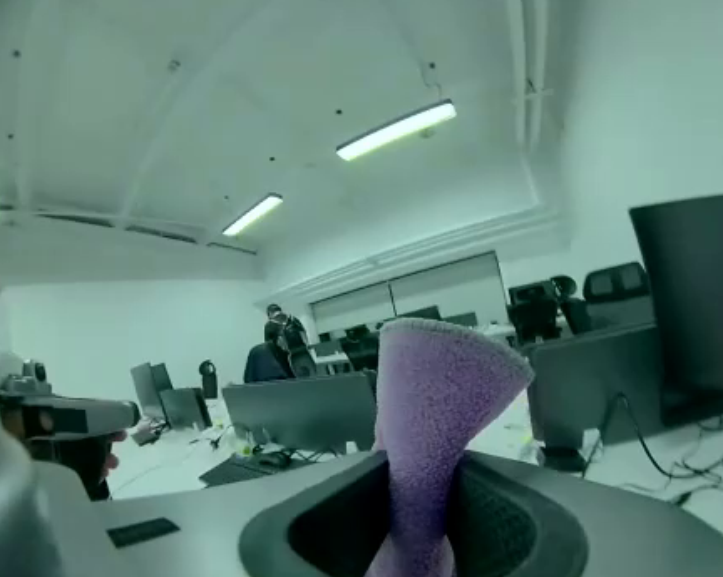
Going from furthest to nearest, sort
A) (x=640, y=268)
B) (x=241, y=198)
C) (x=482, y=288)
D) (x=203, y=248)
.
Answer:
(x=203, y=248)
(x=241, y=198)
(x=482, y=288)
(x=640, y=268)

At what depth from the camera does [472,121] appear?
2.627 meters

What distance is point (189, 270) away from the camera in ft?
13.601

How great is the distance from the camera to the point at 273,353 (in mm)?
2023

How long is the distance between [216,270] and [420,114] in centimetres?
419.4

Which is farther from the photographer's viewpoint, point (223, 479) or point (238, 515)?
point (223, 479)

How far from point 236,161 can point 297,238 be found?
1.901 metres

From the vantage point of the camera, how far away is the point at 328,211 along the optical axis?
14.315 feet

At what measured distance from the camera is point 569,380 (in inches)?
14.20

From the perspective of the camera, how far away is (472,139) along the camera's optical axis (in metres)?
2.909

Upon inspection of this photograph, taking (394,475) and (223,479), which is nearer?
(394,475)

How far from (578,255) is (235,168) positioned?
4.426 m

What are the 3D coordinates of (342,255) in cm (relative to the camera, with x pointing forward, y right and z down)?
(420.3, -31.6, -54.3)

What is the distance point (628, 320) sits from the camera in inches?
31.79

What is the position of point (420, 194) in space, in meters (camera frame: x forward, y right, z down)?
(3.476, 0.796, -1.345)

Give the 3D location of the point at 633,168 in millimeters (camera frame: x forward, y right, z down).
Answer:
(986, 1633, -864)

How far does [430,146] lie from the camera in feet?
10.149

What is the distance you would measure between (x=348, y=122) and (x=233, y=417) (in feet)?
9.873

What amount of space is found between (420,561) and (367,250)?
12.960ft

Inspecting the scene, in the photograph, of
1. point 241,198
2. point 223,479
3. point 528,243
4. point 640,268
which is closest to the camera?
point 223,479

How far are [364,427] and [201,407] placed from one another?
3.713 ft

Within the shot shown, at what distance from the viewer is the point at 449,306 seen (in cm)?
359.6

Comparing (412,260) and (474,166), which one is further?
(412,260)
